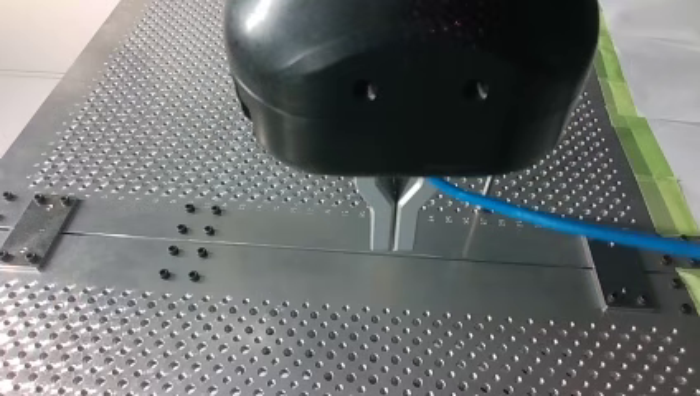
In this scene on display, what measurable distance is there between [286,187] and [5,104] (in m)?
0.468

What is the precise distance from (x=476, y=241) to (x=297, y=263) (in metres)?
0.197

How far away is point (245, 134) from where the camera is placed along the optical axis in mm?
663

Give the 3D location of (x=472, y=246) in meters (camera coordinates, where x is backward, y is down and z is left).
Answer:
(-0.549, 0.036, -0.129)

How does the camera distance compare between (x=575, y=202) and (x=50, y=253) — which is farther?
(x=575, y=202)

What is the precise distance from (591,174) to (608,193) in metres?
0.035

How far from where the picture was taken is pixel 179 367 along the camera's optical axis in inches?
17.88

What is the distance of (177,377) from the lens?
1.470ft

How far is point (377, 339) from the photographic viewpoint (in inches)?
18.79

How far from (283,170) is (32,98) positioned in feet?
1.380

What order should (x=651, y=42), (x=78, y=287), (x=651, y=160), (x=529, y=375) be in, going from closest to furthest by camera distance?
(x=529, y=375)
(x=78, y=287)
(x=651, y=160)
(x=651, y=42)

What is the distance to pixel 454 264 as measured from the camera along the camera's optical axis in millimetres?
533

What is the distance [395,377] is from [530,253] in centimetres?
20.8

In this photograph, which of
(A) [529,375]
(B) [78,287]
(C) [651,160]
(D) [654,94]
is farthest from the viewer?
(D) [654,94]

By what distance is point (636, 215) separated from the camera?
0.584 meters

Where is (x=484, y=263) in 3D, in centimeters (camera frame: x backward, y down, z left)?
(-53.5, 5.3, -13.7)

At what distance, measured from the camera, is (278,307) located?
1.624ft

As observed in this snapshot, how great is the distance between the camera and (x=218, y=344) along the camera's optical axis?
0.469m

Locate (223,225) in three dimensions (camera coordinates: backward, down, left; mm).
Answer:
(-561, 13, 148)

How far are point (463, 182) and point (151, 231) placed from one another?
36.6cm

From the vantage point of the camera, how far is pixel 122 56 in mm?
773

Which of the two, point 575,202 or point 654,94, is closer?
point 575,202

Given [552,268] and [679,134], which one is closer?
[552,268]
